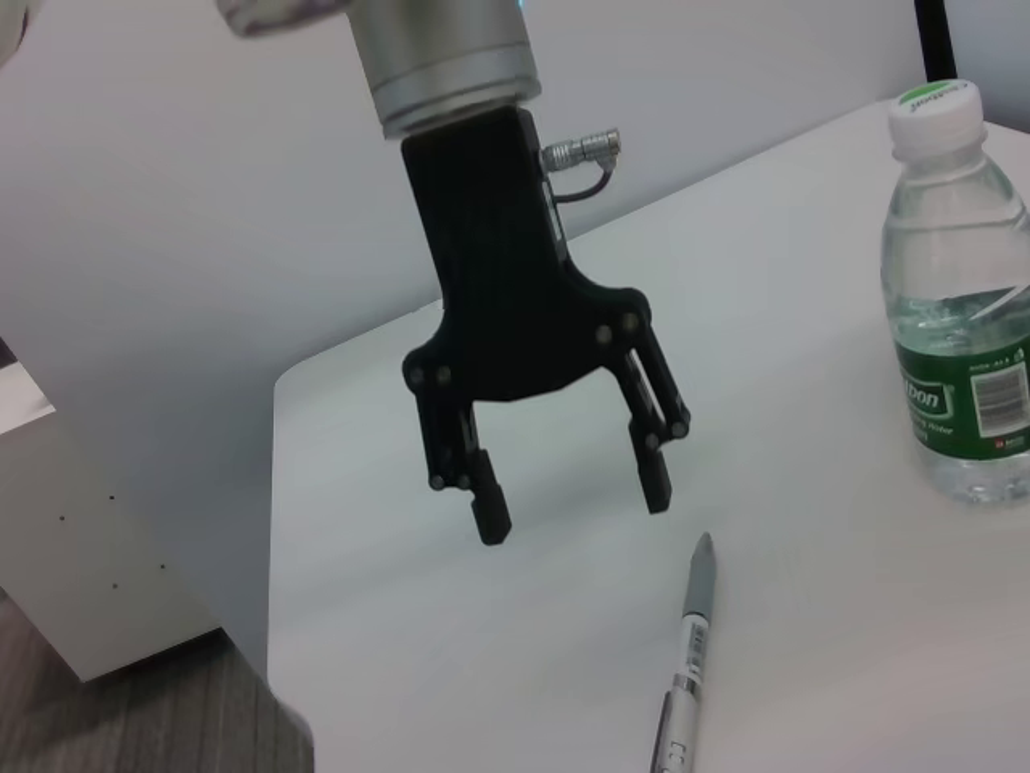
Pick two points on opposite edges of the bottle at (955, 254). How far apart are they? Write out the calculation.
True size ≈ 18.0 cm
Edge pixels: (955, 79), (955, 500)
Size in pixels = 500 − 79 = 421 px
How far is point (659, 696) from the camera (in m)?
0.40
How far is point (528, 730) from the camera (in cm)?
41.1
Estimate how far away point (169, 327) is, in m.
0.81
